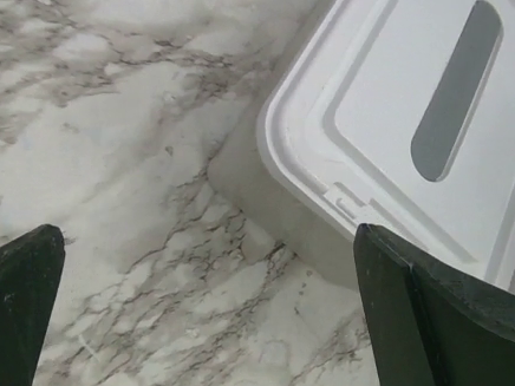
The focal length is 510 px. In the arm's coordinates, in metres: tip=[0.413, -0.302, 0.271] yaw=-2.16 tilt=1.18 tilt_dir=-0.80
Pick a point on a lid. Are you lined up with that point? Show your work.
Lid: pixel (410, 115)
Going straight down, the gripper lands at: (65, 277)
Error right in the image ≈ 0.180 m
Error up in the image ≈ 0.098 m
Image right, in the arm's axes = (cos(yaw), sin(yaw)) = (cos(-2.16), sin(-2.16)) = (-0.556, -0.831)
Image up, in the arm's axes = (-sin(yaw), cos(yaw)) = (0.831, -0.556)
Move = error right × image right + error up × image up = 0.180 × (-0.556, -0.831) + 0.098 × (0.831, -0.556) = (-0.019, -0.204) m
New position = tip + move = (0.413, -0.302) + (-0.019, -0.204) = (0.394, -0.506) m
Distance to move = √((-0.019)² + (-0.204)²) = 0.205 m
Lined up (within 0.02 m)? 0.205 ≥ 0.02, so no
